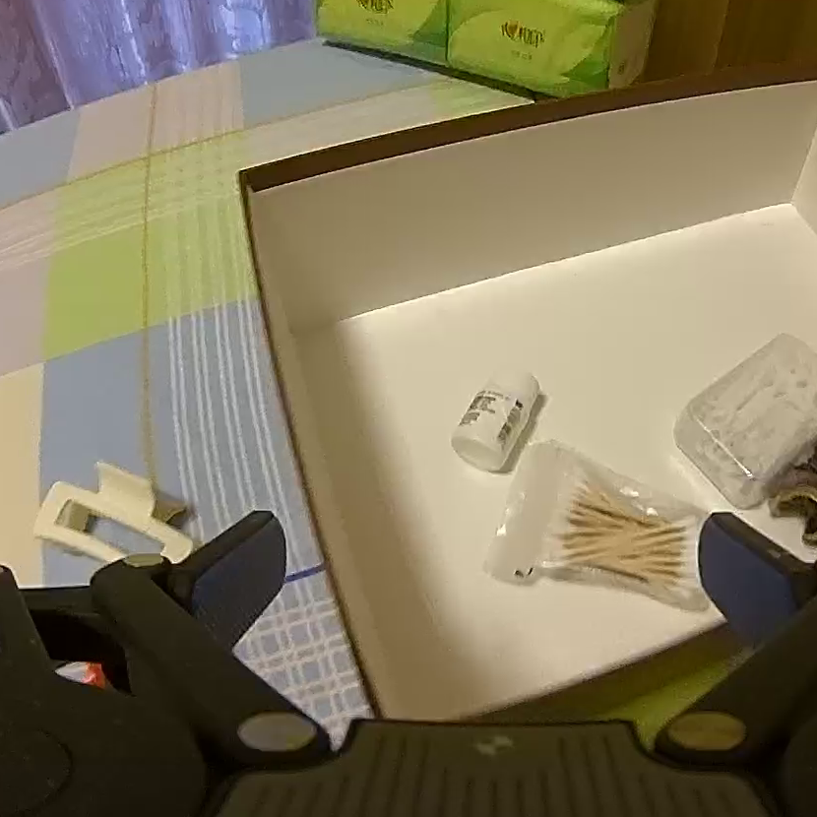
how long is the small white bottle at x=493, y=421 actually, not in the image Maybe 49 millimeters.
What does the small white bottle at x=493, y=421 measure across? Close to 28 millimeters.
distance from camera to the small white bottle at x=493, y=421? 336 millimeters, roughly.
